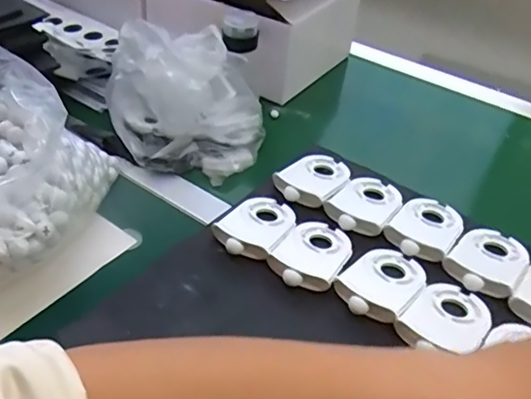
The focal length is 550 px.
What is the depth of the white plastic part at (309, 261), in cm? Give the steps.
Endpoints: (327, 224), (286, 284)
True span ≈ 6.4 cm
Span in the image = sqrt((327 - 286)^2 + (284 - 224)^2) = 73 px
Distance = focal length * true span / span in the image = 550 * 6.4 / 73 = 48.2 cm
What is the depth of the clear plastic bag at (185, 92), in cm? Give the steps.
Endpoints: (212, 25), (213, 186)
True span ≈ 18.3 cm
Span in the image = sqrt((213 - 212)^2 + (186 - 25)^2) = 161 px
Distance = focal length * true span / span in the image = 550 * 18.3 / 161 = 62.5 cm
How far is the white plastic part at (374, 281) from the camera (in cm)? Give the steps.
Endpoints: (405, 258), (353, 313)
True span ≈ 6.4 cm
Span in the image = sqrt((405 - 353)^2 + (313 - 258)^2) = 76 px
Distance = focal length * true span / span in the image = 550 * 6.4 / 76 = 46.3 cm
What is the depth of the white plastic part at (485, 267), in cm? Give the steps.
Endpoints: (457, 243), (519, 281)
True span ≈ 6.4 cm
Span in the image = sqrt((519 - 457)^2 + (281 - 243)^2) = 73 px
Distance = focal length * true span / span in the image = 550 * 6.4 / 73 = 48.2 cm
